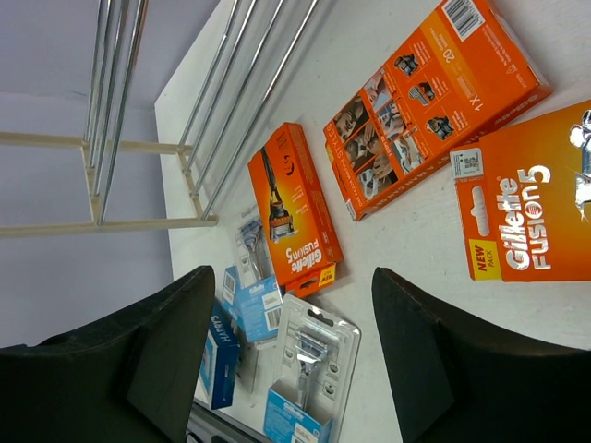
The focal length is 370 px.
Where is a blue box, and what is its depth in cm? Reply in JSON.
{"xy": [223, 348], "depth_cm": 52.1}
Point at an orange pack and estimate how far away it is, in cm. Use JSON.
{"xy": [305, 248], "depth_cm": 40.8}
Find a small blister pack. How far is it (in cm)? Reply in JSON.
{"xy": [317, 341], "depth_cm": 39.9}
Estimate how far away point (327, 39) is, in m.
0.399
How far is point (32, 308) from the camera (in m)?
0.719
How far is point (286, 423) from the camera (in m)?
0.429
